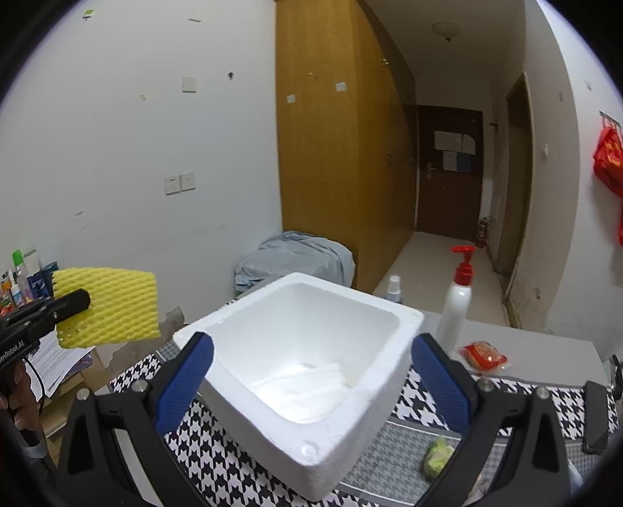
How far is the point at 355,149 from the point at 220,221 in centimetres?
87.1

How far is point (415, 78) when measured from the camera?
261.3cm

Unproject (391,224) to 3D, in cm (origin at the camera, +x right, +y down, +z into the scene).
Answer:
(77.2, -39.3, 220.0)

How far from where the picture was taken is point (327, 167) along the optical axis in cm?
139.0

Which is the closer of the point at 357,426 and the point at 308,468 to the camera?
the point at 308,468

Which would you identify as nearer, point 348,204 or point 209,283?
point 209,283

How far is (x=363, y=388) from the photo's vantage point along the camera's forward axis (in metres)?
0.142

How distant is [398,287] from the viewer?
0.363 meters

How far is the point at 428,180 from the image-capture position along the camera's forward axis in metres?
3.222

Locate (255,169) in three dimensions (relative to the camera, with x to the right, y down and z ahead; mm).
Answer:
(-356, -609, 1396)

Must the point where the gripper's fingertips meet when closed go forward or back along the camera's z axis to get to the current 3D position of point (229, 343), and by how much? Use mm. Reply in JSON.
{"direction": "forward", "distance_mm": 103}

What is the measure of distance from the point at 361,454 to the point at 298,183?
154.8 cm

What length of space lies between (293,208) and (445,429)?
1.581 meters

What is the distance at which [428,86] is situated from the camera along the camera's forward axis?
2.572 meters

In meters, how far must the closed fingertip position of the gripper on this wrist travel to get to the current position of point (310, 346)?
0.198

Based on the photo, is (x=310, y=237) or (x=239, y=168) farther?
(x=310, y=237)

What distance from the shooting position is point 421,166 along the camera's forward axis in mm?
3195

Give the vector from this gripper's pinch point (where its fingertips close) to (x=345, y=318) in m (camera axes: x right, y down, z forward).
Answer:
(0.036, 0.022, 0.131)

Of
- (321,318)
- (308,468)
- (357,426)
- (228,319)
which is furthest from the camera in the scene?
(321,318)

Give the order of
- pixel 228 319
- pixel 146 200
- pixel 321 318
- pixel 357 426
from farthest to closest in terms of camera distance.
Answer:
pixel 146 200 → pixel 321 318 → pixel 228 319 → pixel 357 426

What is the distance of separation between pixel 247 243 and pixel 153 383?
1.464m

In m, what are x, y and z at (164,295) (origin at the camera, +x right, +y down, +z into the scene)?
(-0.741, 0.152, 1.034)

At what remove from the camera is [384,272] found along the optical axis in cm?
224.0

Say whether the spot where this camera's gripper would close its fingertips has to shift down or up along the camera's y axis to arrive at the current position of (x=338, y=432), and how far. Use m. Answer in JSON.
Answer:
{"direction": "down", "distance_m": 0.059}

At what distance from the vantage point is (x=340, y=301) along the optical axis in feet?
0.851

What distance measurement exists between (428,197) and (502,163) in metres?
1.407

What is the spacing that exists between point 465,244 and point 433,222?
647 mm
